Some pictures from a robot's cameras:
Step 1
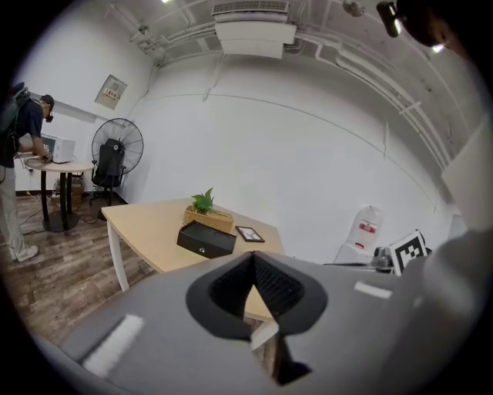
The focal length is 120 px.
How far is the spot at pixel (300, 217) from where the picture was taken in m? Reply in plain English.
About 1.169 m.
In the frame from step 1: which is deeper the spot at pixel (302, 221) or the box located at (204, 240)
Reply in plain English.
Farther: the spot at pixel (302, 221)
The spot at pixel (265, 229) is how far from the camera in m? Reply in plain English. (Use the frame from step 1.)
Looks like 1.044 m.
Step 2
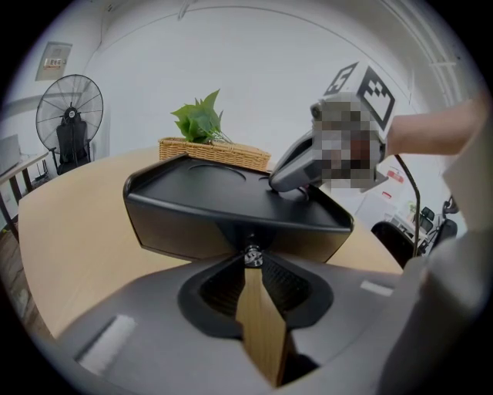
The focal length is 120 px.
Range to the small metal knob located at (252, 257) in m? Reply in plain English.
It's about 0.099 m away.
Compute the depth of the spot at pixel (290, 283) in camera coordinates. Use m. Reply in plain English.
It's roughly 0.058 m from the lens.
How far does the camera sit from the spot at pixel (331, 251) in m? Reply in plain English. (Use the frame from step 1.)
Depth: 1.130 m.
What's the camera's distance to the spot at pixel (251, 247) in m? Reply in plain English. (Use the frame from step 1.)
It's roughly 0.654 m from the lens.
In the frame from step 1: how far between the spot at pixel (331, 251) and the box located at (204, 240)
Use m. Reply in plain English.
Roughly 1.427 m in a straight line.
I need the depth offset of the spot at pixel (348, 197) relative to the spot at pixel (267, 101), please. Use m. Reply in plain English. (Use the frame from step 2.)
It's 0.253 m deeper.
